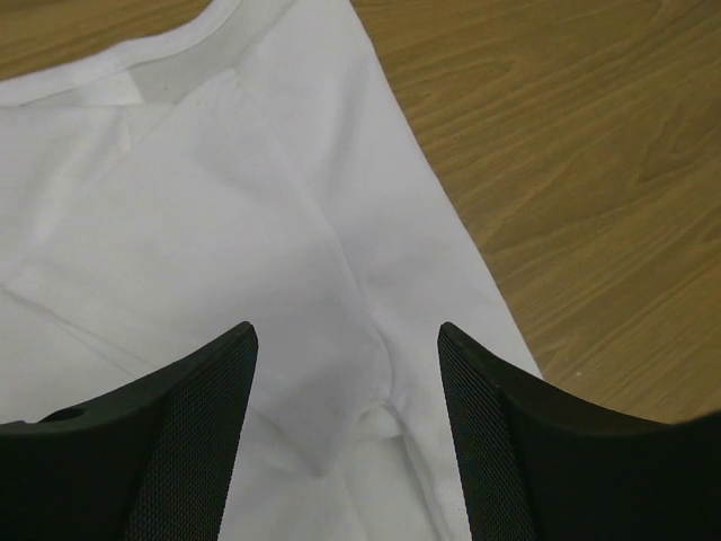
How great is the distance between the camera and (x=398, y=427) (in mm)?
222

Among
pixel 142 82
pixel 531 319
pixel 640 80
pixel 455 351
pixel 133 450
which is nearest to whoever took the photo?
pixel 133 450

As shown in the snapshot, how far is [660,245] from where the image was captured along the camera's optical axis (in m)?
0.289

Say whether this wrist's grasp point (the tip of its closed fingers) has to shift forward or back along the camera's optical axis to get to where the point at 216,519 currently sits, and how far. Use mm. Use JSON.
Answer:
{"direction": "back", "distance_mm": 39}

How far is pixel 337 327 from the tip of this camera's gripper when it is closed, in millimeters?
76

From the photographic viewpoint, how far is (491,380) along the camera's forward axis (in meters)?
0.093

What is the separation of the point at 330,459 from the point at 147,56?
0.218 meters

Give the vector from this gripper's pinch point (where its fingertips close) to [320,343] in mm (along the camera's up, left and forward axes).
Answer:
(-15, 15, 72)

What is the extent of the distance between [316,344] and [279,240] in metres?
0.055

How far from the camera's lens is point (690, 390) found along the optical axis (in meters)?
0.278

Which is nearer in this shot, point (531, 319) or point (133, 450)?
point (133, 450)

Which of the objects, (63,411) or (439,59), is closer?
(63,411)

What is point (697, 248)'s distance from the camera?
0.976 ft

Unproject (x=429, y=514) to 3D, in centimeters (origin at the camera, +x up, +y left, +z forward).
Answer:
(-11.9, -3.3, 21.8)

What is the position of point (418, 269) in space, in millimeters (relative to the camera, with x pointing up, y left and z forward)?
(3, -30, 240)

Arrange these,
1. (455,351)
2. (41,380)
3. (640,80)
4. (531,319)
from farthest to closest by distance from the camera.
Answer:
(640,80) → (531,319) → (41,380) → (455,351)

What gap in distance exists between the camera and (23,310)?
18.9 centimetres

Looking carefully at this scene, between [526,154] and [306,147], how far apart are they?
0.445 ft

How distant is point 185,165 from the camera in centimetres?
21.5

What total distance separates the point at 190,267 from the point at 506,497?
175mm

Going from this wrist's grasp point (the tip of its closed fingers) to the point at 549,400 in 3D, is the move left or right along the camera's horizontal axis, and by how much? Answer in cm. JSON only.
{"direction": "right", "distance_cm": 4.1}

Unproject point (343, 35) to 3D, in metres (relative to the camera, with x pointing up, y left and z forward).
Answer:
(0.136, 0.012, 0.248)

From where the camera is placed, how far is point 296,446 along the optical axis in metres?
0.210

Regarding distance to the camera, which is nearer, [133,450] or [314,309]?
[133,450]

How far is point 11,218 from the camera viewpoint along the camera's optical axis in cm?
19.2

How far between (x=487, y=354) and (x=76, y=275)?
0.182 meters

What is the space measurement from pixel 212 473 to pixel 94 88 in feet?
0.640
